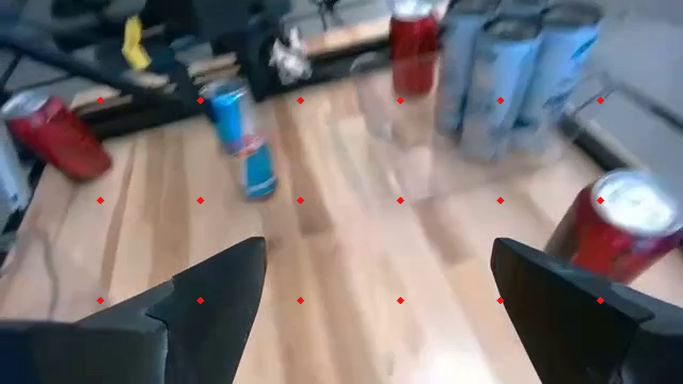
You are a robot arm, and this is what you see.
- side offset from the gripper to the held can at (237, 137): left 13.2 centimeters
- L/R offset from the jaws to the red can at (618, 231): right 17.1 centimeters
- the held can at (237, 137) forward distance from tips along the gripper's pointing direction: 28.4 centimeters
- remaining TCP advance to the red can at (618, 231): 11.1 centimeters
